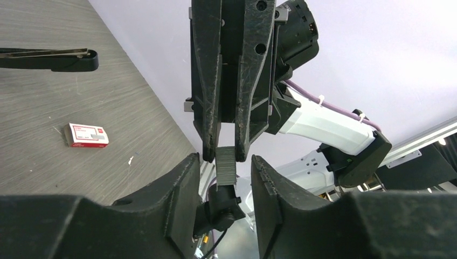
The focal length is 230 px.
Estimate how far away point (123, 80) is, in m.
0.624
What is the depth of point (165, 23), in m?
0.692
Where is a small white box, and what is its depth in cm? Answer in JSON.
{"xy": [86, 136], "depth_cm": 40.3}
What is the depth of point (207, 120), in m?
0.138
